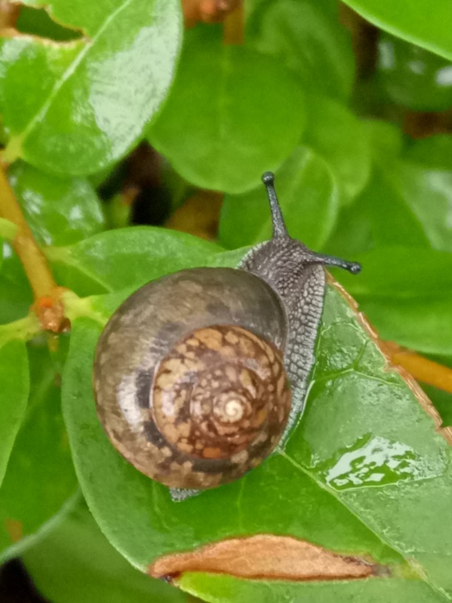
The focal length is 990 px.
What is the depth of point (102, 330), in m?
0.090
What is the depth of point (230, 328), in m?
0.094
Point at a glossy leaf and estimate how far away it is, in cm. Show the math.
Position in the image: (127, 257)
Endpoints: (53, 268), (235, 252)
Span in the image = √((235 - 53)² + (268 - 252)²) = 183 px
Real span ≈ 1.8 cm
Depth = focal length × real span / span in the image = 990 × 1.8 / 183 = 9.7 cm
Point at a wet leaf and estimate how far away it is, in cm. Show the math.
Position in the image: (228, 114)
Endpoints: (221, 190), (234, 46)
Span in the image = √((234 - 221)² + (190 - 46)²) = 145 px
Real span ≈ 1.5 cm
Depth = focal length × real span / span in the image = 990 × 1.5 / 145 = 10.2 cm
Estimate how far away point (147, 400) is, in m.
0.091
